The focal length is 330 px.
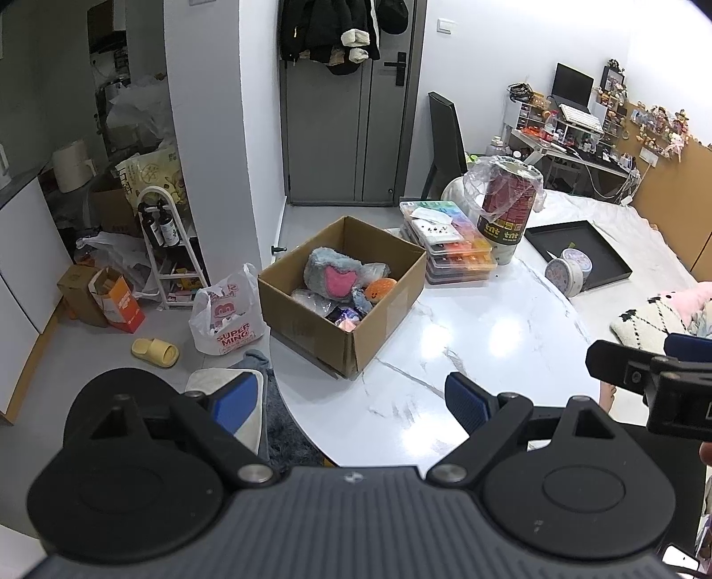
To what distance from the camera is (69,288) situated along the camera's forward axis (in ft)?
3.647

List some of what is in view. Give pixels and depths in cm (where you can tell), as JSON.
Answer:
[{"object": "pink heart", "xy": [334, 274], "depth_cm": 45.6}, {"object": "slipper", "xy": [156, 352], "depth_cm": 115.2}, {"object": "white marble table", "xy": [481, 339], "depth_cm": 49.0}, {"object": "orange soft ball", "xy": [381, 287]}, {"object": "open cardboard box", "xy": [378, 330], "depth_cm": 42.4}]

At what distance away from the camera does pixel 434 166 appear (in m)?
1.903

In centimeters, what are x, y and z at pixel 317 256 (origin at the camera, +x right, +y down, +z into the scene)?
(-4.8, -5.8, 46.4)

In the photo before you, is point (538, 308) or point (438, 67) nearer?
point (538, 308)

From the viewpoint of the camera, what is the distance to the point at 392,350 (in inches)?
18.37

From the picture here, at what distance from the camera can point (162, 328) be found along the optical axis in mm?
1313

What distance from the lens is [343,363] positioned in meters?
0.397

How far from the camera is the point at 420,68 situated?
1531mm

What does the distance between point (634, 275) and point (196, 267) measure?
1.898m

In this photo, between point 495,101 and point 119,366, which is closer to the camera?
point 119,366

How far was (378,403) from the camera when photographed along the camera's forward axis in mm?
406

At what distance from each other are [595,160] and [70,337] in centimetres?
312.5

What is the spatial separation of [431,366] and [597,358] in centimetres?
33.3

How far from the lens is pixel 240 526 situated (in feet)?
0.140

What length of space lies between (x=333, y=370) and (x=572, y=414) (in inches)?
14.86

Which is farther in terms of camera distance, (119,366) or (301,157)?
(301,157)

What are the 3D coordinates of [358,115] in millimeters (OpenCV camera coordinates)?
(37, -1069, 1738)
